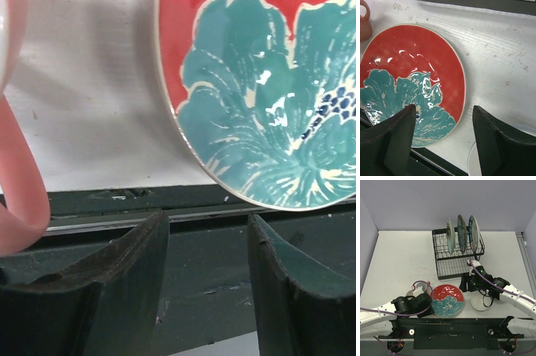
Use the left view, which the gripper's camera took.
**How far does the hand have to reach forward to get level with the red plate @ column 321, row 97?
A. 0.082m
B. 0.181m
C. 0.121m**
A

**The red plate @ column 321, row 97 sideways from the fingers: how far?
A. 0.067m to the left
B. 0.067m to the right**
B

